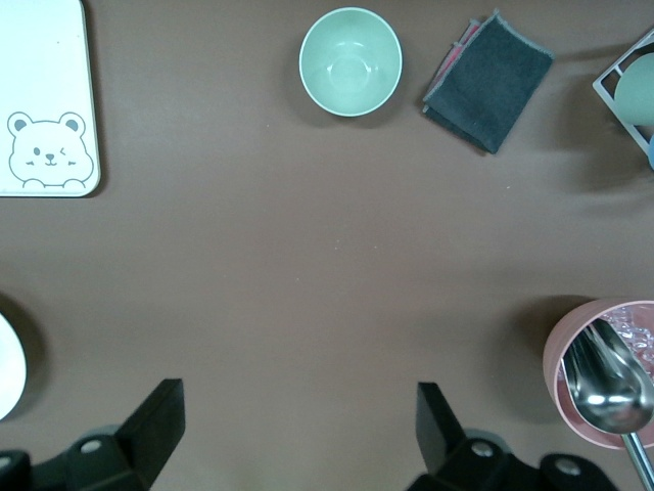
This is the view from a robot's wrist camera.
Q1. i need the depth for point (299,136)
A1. Roughly 52.5 centimetres

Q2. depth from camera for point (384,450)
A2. Roughly 60.1 centimetres

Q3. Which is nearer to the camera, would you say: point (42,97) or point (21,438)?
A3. Point (42,97)

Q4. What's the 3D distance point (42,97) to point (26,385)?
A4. Roughly 42.2 centimetres

